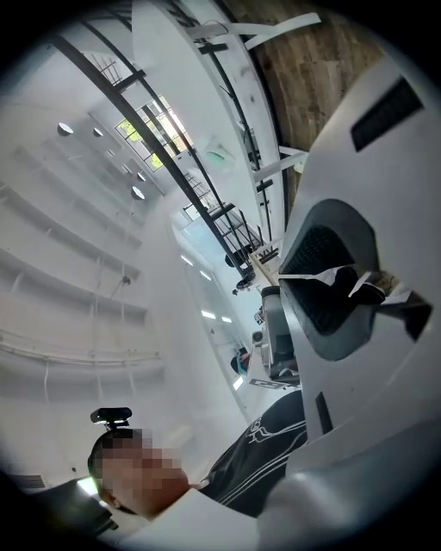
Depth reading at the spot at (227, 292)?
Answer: Maybe 8.35 m.
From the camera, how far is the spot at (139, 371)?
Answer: 2.18 m, roughly.
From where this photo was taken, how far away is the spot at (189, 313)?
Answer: The spot at (189, 313) sits about 3.37 m away.
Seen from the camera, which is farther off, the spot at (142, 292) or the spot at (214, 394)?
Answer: Looks like the spot at (142, 292).
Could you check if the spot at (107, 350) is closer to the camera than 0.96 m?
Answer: no
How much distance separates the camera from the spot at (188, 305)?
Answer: Looks like 3.51 m.
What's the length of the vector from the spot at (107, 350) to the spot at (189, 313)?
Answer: Somewhere around 2.08 m.
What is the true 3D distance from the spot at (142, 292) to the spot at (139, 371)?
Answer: Best guess: 2.63 m.
